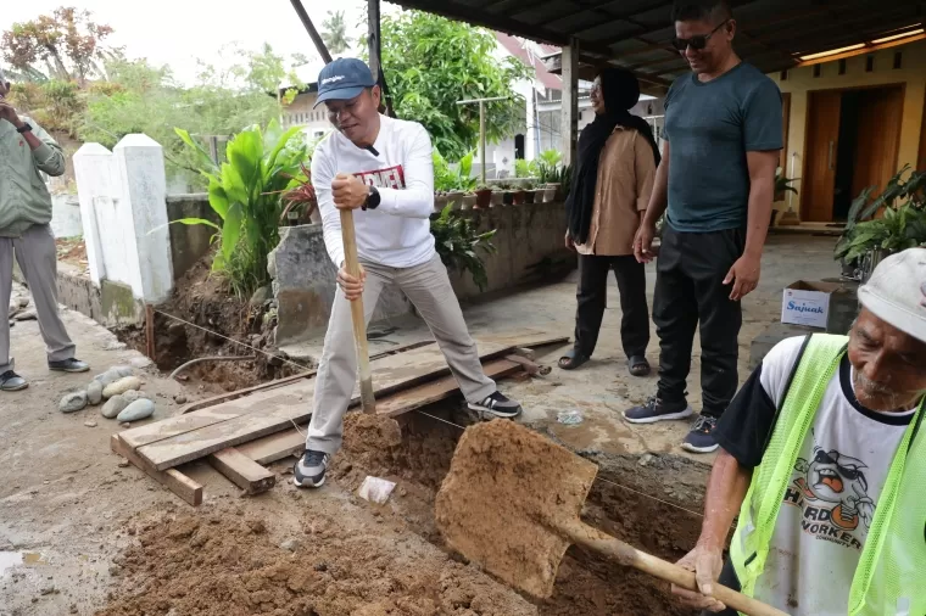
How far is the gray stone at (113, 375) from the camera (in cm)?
441.8
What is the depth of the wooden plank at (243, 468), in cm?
292.6
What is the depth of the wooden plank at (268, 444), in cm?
318.6
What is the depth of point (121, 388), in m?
4.207
